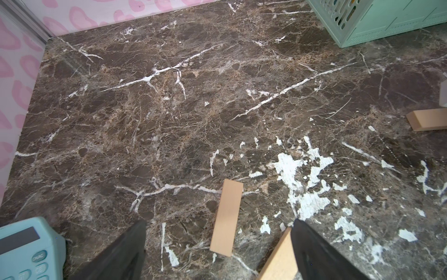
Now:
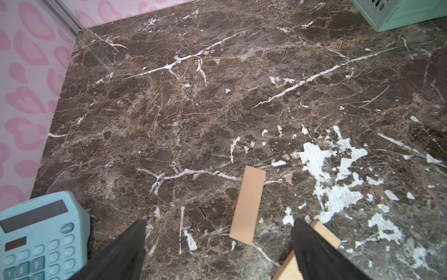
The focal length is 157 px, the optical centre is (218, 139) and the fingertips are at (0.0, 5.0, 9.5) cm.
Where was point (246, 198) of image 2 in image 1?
[225, 210]
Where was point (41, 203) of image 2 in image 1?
[8, 232]
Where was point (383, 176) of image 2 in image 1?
[347, 182]
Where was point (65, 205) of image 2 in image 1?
[36, 232]
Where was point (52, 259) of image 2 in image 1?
out of view
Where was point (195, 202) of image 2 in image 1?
[176, 218]
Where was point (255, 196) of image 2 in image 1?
[233, 207]
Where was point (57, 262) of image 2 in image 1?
out of view
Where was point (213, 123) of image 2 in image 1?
[192, 137]
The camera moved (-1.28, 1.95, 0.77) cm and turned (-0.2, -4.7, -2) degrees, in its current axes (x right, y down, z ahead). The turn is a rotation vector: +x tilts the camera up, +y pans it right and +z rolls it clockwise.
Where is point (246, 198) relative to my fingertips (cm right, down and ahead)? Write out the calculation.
Match in image 1: (225, 210)
Lens distortion: small
Corrected for the turn = (225, 210) rotated by (0.2, 4.7, 2) degrees = (235, 210)
Disparity in y = 210 - 198 = 12 px
Pixels from centre = 210 - 139 = 71 px
Depth = (focal length × move down - pixels from centre × move ahead) / disparity = (157 × 1.95 - 71 × 0.77) / 12 = (306.15 - 54.67) / 12 = 251.48 / 12 = 21.0 cm
Right of the camera ≈ 3.7 cm
Down from the camera ≈ 7.3 cm
Offset = (right, down, depth) - fingertips = (3.7, 7.3, 21.0) - (0.0, 5.0, 9.5) = (3.7, 2.3, 11.5) cm
Would the fingertips close on that exact spot? no
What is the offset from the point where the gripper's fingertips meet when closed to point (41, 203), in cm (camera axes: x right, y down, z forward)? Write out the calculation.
Match in image 1: (8, 232)
Lens distortion: small, but non-square pixels can throw off triangulation
Estimated depth ≈ 21.2 cm
Right of the camera ≈ -24.1 cm
Down from the camera ≈ 8.0 cm
Offset = (right, down, depth) - fingertips = (-24.1, 8.0, 21.2) - (0.0, 5.0, 9.5) = (-24.1, 3.0, 11.7) cm
Would the fingertips close on that exact spot? no
